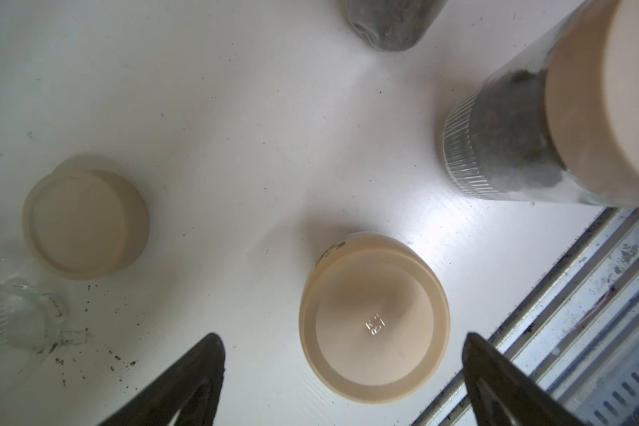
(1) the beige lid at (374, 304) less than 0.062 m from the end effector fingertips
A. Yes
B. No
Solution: A.
